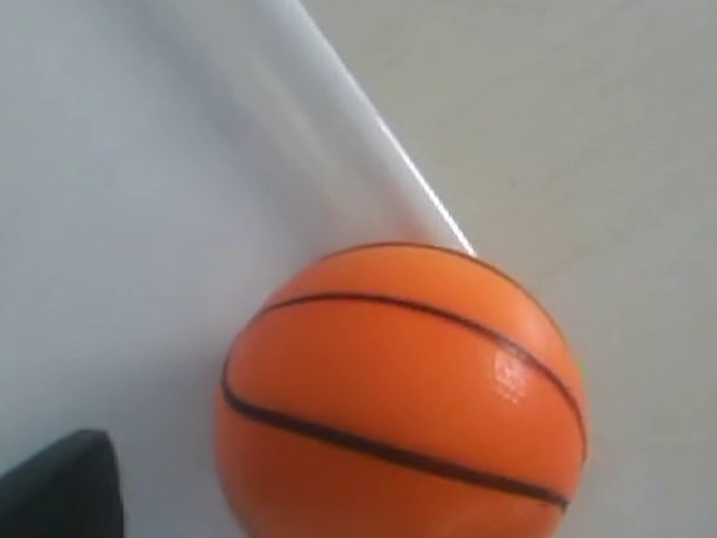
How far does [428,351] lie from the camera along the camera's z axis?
12.0 cm

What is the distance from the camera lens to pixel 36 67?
0.164 meters

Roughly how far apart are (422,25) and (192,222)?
0.059m

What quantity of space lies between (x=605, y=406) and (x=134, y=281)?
0.323 feet

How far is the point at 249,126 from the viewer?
170mm

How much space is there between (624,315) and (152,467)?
0.100 metres

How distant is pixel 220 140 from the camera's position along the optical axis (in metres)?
0.169

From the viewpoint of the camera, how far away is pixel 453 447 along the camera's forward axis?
11.7 centimetres

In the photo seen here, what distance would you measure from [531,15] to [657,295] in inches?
2.53

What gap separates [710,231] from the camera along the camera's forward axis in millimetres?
186

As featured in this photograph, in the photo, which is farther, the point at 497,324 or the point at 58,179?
the point at 58,179

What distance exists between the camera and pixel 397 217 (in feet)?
0.572

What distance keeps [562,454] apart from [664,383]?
0.070 m

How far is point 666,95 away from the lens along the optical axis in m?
0.183

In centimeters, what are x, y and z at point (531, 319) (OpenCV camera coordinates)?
(2.6, 0.8, 13.1)

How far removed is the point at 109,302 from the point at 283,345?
0.180 ft

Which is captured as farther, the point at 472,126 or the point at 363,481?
the point at 472,126

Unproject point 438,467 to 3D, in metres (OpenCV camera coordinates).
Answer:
(0.011, 0.027, 0.117)

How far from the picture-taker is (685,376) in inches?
7.30

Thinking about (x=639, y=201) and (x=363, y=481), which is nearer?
(x=363, y=481)

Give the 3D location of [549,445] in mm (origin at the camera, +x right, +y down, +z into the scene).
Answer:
(27, 25, 123)
